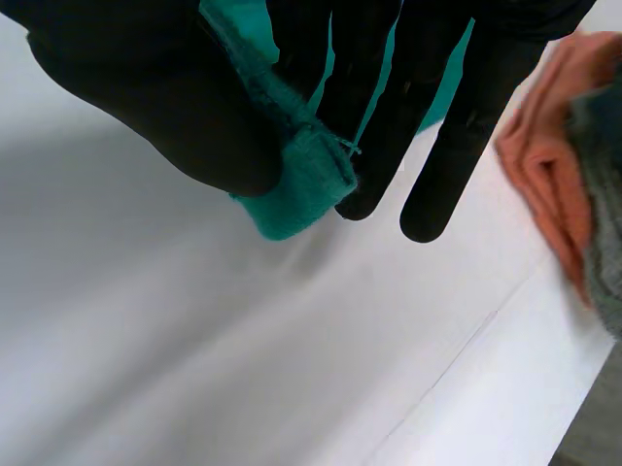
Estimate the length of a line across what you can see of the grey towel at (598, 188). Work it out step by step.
Physical size: about 18.4 cm
Edges: (587, 93), (617, 337)
Size in the image = sqrt((617 - 587)^2 + (337 - 93)^2) = 246 px
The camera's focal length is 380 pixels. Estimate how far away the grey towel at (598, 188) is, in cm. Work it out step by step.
Distance = focal length * physical size / size in the image = 380 * 18.4 / 246 = 28.4 cm
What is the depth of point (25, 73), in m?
0.161
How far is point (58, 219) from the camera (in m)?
0.162
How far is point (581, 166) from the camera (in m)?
0.279
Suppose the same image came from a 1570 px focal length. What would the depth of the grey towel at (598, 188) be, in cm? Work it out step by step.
Distance = focal length * physical size / size in the image = 1570 * 18.4 / 246 = 117.4 cm
